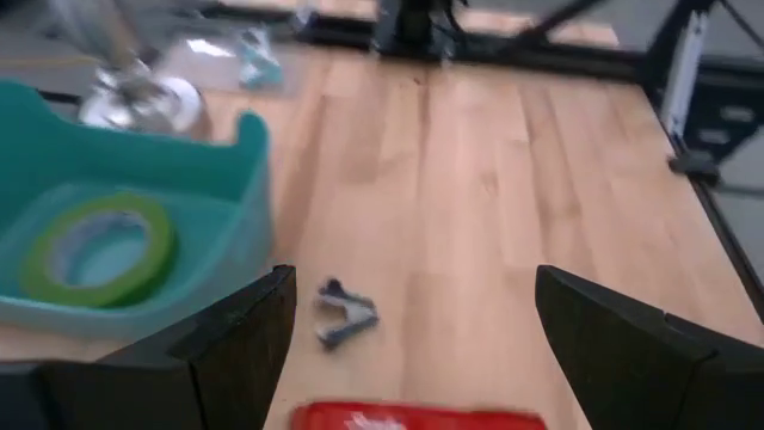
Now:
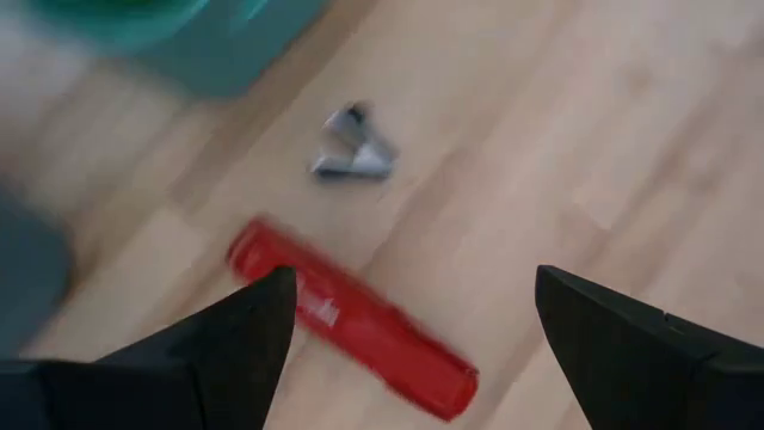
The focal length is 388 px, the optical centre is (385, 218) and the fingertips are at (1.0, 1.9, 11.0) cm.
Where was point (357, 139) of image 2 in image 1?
[341, 300]
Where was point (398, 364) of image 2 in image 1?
out of view
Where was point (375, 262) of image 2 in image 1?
[406, 389]
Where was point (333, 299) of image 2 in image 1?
[395, 416]
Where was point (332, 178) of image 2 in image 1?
[338, 340]
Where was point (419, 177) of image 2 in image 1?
[399, 308]
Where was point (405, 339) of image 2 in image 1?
[482, 420]
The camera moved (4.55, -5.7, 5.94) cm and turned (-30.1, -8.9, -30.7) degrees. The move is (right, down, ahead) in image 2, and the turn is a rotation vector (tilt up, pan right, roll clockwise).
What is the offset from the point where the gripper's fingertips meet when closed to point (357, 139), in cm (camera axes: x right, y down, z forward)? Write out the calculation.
Same point in image 1: (341, 300)
Lens distortion: small
Corrected for the turn = (341, 300) rotated by (30.1, 8.9, 30.7) degrees = (419, 81)
Disparity in x = 419 - 357 = 62 px
Pixels from centre = 419 - 385 = 34 px
Depth = (focal length * move right - pixels from centre * move ahead) / disparity = (388 * 4.55 - 34 * 5.94) / 62 = (1765.4 - 201.96) / 62 = 1563.44 / 62 = 25.2 cm
Right of the camera = (x - centre x) * depth / focal length = (357 - 385) * 25.2 / 388 = -1.8 cm
Down from the camera = (y - centre y) * depth / focal length = (139 - 218) * 25.2 / 388 = -5.1 cm
Offset = (right, down, depth) - fingertips = (-1.8, -5.1, 25.2) - (1.0, 1.9, 11.0) = (-2.8, -7.0, 14.2) cm
Would closing now pinch that exact spot? no
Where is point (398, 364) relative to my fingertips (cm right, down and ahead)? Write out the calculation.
Same point in image 1: out of view, so can't triangulate
Depth ~ 22.1 cm
Right of the camera = (x - centre x) * depth / focal length = (398 - 385) * 22.1 / 388 = 0.7 cm
Down from the camera = (y - centre y) * depth / focal length = (364 - 218) * 22.1 / 388 = 8.3 cm
Offset = (right, down, depth) - fingertips = (0.7, 8.3, 22.1) - (1.0, 1.9, 11.0) = (-0.3, 6.4, 11.1) cm
Would closing now pinch that exact spot? no
